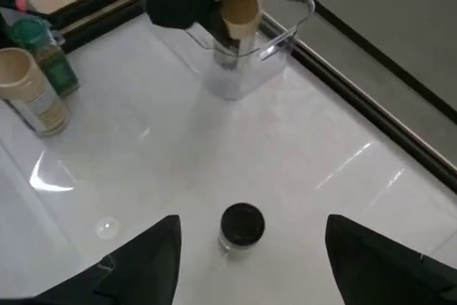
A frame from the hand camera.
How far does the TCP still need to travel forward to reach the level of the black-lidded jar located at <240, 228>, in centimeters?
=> Approximately 18.6 cm.
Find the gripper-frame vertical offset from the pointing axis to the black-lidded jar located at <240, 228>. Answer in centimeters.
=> Down: 10.3 cm.
